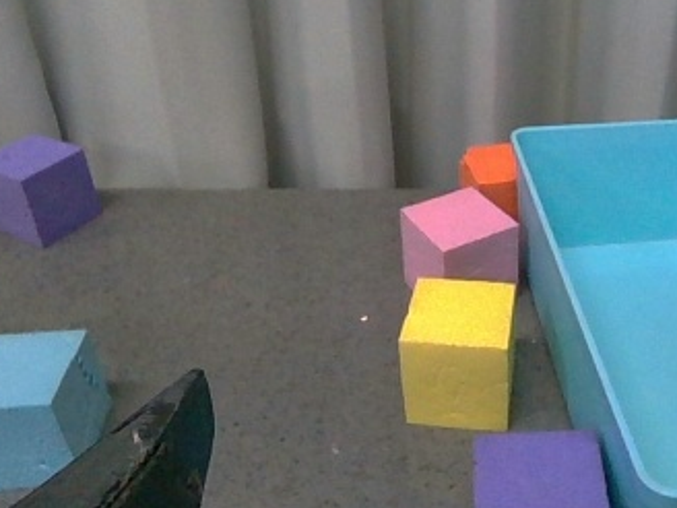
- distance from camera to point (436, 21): 68.0 cm
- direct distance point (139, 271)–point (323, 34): 23.2 cm
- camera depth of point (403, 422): 48.2 cm
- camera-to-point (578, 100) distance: 70.4 cm
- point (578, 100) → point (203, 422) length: 66.3 cm
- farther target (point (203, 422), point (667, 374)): point (667, 374)
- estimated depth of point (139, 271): 64.3 cm
